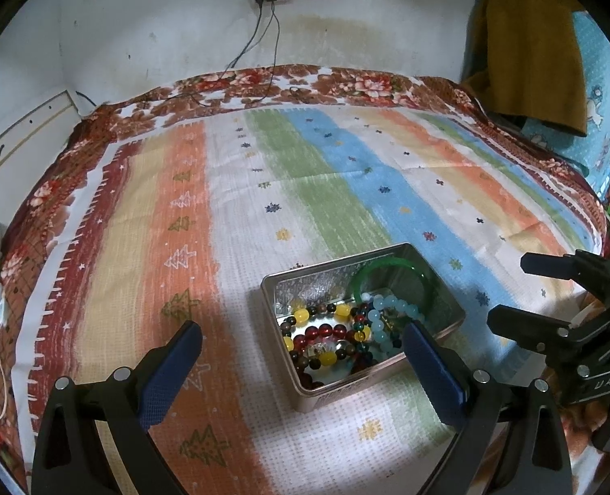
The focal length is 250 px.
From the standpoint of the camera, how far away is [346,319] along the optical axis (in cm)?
23.5

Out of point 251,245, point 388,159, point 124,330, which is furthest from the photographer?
point 388,159

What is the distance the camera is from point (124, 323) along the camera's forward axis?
0.206 metres

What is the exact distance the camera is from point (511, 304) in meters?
0.240

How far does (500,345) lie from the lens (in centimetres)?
20.9

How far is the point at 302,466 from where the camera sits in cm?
14.1

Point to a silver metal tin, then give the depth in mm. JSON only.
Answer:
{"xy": [444, 311], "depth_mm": 185}

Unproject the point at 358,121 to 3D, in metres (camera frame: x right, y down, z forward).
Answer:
(0.154, -0.364, 0.644)

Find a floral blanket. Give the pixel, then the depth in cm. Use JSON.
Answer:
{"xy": [297, 83], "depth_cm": 86.6}

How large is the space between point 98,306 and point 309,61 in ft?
3.984

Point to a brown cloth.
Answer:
(533, 55)

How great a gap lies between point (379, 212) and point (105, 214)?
1.531ft

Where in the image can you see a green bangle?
(386, 270)

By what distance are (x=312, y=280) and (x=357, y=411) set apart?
0.401 ft

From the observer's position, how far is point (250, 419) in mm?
163

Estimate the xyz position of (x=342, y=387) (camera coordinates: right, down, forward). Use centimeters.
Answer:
(2.3, 8.4, 13.2)

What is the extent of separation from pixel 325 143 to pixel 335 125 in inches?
4.92

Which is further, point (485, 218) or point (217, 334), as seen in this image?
point (485, 218)

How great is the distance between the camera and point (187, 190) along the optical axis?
0.379 meters

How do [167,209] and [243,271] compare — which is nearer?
[243,271]

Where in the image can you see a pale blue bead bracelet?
(395, 311)

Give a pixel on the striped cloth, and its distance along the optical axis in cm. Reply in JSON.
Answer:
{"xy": [338, 181], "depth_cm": 41.2}

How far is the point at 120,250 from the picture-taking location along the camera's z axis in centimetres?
28.2
